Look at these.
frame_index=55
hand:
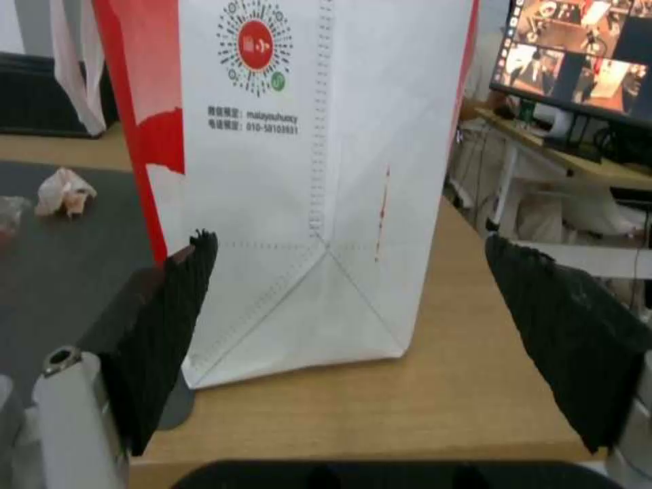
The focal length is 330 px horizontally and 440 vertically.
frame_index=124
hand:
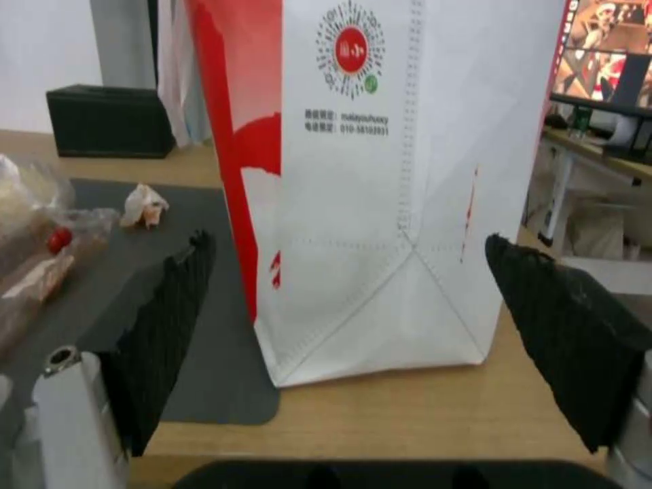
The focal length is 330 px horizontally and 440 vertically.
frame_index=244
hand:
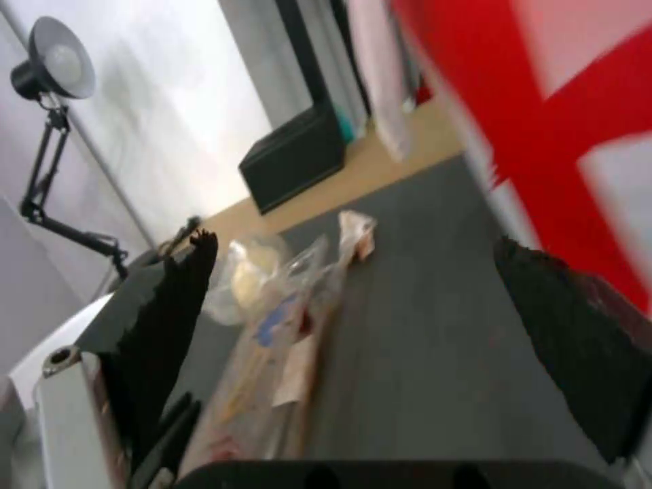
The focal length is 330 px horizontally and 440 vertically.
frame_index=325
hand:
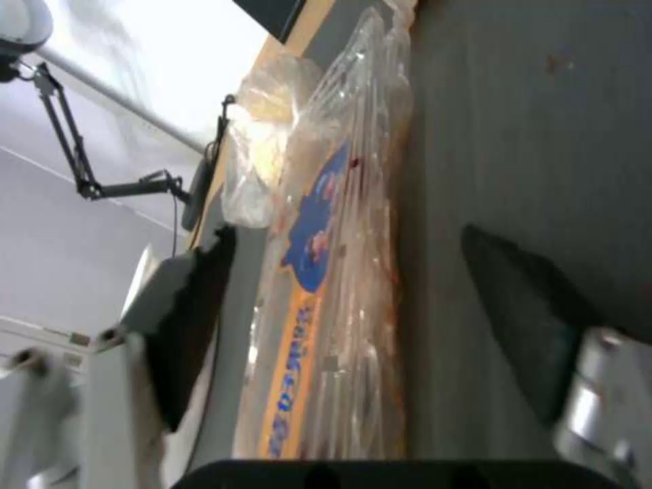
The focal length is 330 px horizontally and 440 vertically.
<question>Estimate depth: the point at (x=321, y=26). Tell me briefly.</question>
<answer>It's roughly 14.5 inches from the lens.</answer>
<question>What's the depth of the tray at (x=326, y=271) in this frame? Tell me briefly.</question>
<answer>About 5.5 inches.</answer>
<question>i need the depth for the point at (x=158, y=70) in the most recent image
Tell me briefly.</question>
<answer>It's about 31.6 inches away.</answer>
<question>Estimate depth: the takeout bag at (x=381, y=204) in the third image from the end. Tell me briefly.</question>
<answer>9.3 inches or so.</answer>
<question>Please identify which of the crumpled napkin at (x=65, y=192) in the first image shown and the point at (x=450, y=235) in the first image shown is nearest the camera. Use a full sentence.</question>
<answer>The crumpled napkin at (x=65, y=192) in the first image shown is nearer.</answer>
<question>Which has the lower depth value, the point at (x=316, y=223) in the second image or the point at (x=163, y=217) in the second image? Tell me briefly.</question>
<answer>The point at (x=316, y=223) in the second image is nearer.</answer>
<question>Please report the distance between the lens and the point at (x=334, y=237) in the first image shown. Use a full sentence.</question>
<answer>The camera is 9.8 inches from the point at (x=334, y=237) in the first image shown.</answer>
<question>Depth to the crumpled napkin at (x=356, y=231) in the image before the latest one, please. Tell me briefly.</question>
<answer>It's 15.7 inches away.</answer>
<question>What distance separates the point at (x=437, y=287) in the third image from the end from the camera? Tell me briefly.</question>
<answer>About 10.4 inches.</answer>
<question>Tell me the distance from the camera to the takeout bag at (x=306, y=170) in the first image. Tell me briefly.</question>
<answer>Around 9.0 inches.</answer>
